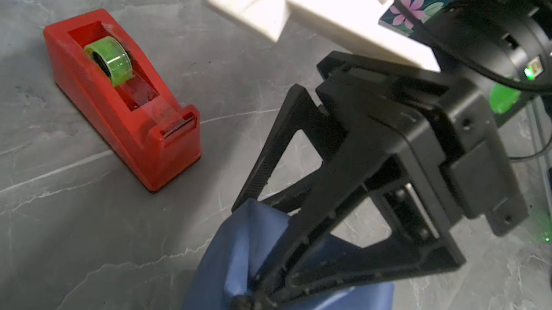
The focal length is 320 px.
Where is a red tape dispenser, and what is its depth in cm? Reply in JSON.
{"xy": [107, 77], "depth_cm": 26.2}
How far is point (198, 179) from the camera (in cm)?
30.3
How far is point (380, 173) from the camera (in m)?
0.122
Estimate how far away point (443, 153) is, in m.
0.119
